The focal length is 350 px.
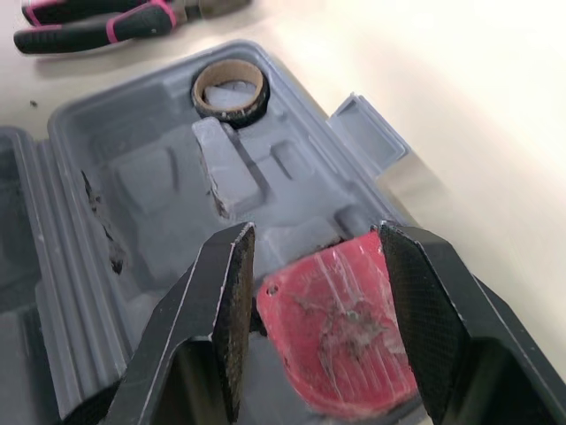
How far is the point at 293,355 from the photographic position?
116 mm

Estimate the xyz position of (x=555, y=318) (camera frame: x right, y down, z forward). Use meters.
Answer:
(0.110, 0.043, 0.136)

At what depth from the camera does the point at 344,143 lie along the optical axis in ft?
0.54

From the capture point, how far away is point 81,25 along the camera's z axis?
0.22m

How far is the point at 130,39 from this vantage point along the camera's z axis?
229mm

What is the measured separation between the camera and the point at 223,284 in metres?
0.07

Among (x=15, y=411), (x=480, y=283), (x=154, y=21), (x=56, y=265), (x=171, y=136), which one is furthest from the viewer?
(x=154, y=21)

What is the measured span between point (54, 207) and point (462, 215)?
0.18 metres

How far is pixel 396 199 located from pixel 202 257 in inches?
4.58

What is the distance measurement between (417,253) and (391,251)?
0.101 ft

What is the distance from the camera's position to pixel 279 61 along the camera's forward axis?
21.7cm

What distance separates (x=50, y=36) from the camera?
0.22 metres

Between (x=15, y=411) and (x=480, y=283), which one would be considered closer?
(x=480, y=283)

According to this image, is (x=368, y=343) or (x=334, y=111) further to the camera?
(x=334, y=111)

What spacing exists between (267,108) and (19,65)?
0.547ft

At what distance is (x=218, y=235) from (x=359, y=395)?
0.07 m

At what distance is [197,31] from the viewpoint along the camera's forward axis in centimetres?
23.3

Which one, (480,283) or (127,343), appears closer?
(480,283)

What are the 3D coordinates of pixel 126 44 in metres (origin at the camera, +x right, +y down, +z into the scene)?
(-0.102, -0.111, 0.228)

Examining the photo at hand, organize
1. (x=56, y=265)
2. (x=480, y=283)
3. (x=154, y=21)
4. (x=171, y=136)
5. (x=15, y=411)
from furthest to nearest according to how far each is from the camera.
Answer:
(x=154, y=21)
(x=171, y=136)
(x=56, y=265)
(x=15, y=411)
(x=480, y=283)

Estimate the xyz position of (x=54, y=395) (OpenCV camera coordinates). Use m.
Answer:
(-0.079, 0.064, 0.119)

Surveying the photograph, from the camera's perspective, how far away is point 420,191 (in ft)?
0.54

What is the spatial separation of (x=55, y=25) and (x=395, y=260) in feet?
0.84
